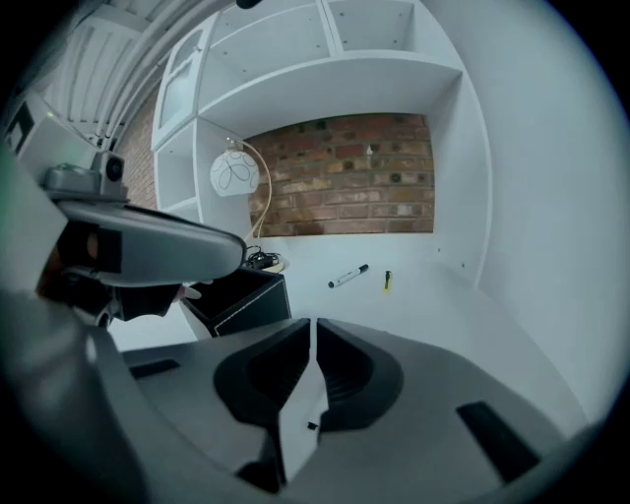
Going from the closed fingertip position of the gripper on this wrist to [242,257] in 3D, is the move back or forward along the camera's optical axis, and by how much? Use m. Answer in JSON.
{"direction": "back", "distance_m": 0.022}

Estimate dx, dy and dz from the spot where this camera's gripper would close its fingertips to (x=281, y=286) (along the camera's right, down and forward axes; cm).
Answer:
(-2.6, -1.1, 4.0)

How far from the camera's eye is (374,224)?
55.1 centimetres

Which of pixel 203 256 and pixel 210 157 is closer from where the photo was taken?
pixel 203 256

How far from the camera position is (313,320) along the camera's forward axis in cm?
24.1

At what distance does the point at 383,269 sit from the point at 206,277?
0.424 m

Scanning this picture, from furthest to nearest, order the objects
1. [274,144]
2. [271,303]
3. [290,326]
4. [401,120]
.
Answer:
[274,144]
[401,120]
[271,303]
[290,326]

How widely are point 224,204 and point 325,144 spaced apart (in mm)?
430

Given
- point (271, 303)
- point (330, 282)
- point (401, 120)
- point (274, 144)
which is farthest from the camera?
point (274, 144)

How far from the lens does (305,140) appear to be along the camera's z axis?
519mm

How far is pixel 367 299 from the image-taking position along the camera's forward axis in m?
0.280

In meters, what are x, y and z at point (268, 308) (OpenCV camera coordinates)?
(-0.042, 0.059, 0.130)

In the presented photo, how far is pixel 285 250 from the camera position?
22.75 inches

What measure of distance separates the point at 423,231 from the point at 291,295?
1.793 feet

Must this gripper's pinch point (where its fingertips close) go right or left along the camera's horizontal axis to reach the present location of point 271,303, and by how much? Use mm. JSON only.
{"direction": "left", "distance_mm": 33}

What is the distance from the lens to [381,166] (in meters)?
0.484

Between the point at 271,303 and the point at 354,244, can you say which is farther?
the point at 354,244

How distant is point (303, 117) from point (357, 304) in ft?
1.926

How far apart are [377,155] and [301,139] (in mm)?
302

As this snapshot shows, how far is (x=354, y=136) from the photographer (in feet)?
1.551

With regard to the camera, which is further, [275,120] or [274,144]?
[274,144]

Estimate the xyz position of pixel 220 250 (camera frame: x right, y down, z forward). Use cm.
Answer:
(-4.9, 0.2, 7.1)

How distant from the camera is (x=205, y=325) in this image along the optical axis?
0.268 feet

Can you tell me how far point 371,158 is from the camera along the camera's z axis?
485mm

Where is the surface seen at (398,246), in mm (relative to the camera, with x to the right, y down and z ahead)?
(293, 2, 470)

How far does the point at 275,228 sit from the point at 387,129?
2.023ft

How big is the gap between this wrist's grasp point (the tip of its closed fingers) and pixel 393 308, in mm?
215
